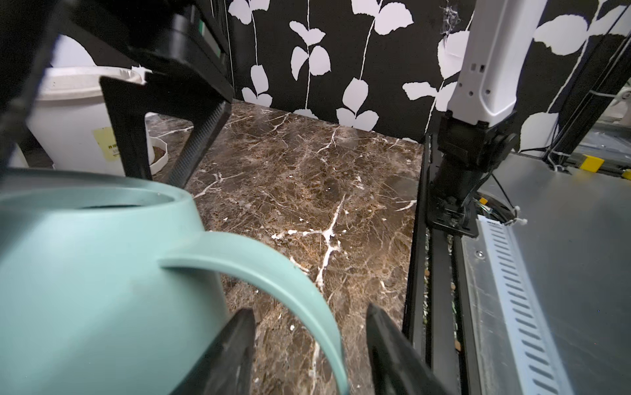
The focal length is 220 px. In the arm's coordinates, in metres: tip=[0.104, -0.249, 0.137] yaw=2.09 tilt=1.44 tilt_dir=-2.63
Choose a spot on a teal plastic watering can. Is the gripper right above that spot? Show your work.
Teal plastic watering can: pixel (73, 278)
Going straight down, the gripper lands at: (310, 316)
Error right in the picture ≈ -0.068 m
Error up in the picture ≈ -0.013 m, ignoring height (the point only appears above the landing spot because of the viewpoint)
Picture right, in the arm's axes = (cos(yaw), sin(yaw)) = (cos(2.09), sin(2.09)) = (-0.496, 0.868)
Picture up, in the arm's axes = (-sin(yaw), cos(yaw)) = (-0.868, -0.496)
Move = error right × picture right + error up × picture up = -0.068 × (-0.496, 0.868) + (-0.013) × (-0.868, -0.496) = (0.045, -0.053) m
Goal = tip + move = (0.104, -0.249) + (0.045, -0.053) = (0.149, -0.302) m
Distance to move = √(0.045² + (-0.053)²) = 0.070 m
Lined up (within 0.02 m)? 0.070 ≥ 0.02, so no
